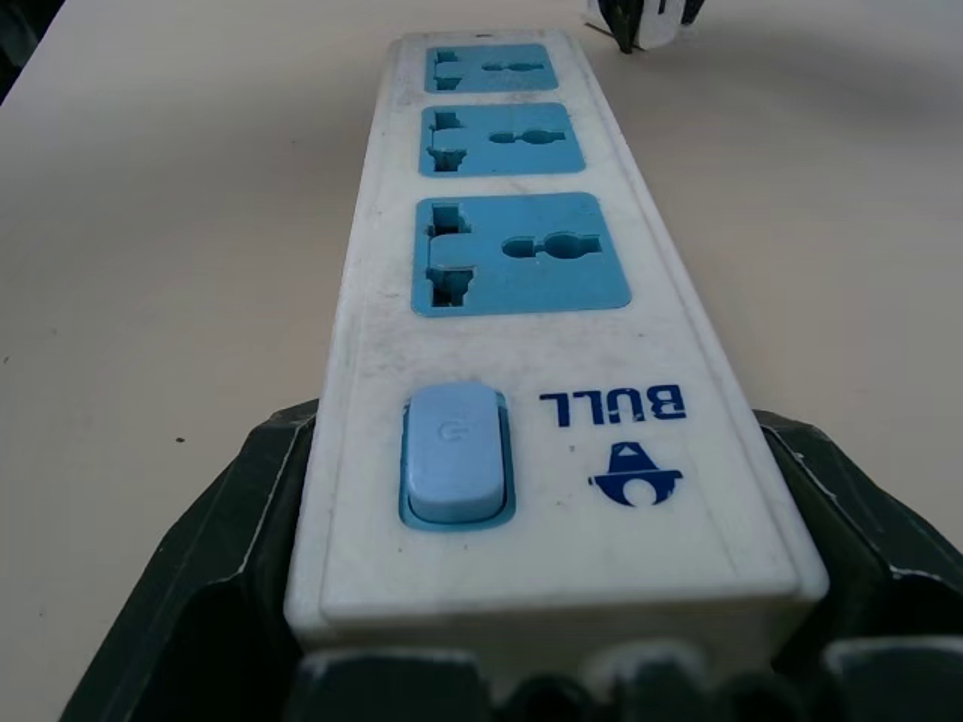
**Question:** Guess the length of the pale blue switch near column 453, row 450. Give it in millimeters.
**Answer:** Approximately 17 mm

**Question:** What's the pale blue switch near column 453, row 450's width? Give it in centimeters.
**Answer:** Approximately 1.1 cm

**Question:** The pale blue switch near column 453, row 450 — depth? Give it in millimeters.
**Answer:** Approximately 66 mm

